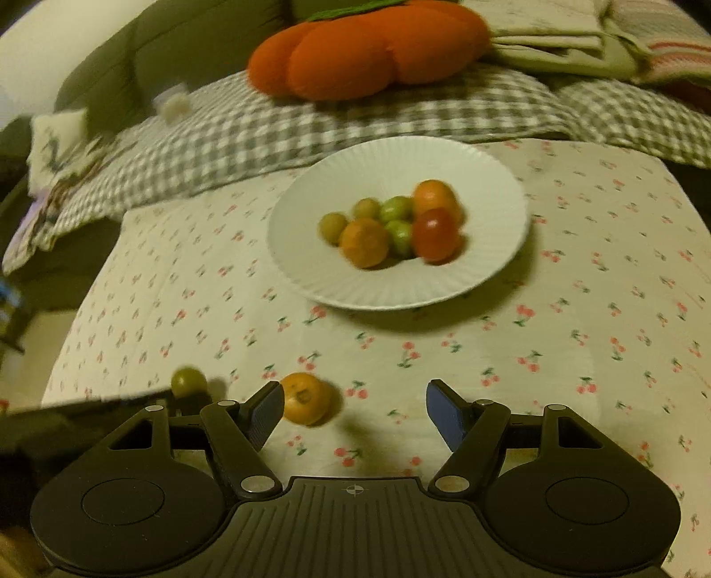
**Question:** What's the camera depth reading for the orange plush cushion @ (373, 48)?
**Answer:** 29.5cm

**Question:** What distance is the white plate @ (489, 266) from the camera at?
**Answer:** 20.3cm

**Question:** distance camera the orange fruit @ (307, 398)
**Answer:** 19.7cm

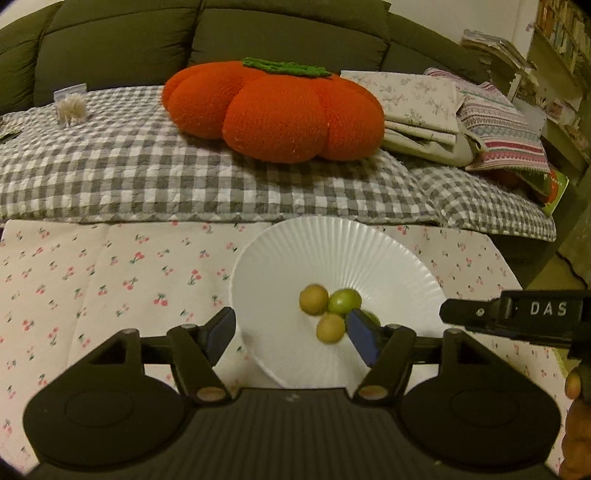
**Question:** What's the camera depth reading for the grey checked quilted cover @ (110, 166)?
**Answer:** 29.2cm

**Question:** What distance is the white ribbed plate @ (332, 240) from the camera at?
**Answer:** 30.9cm

**Question:** distance camera the plump knitted orange pumpkin cushion @ (273, 110)
**Answer:** 29.4cm

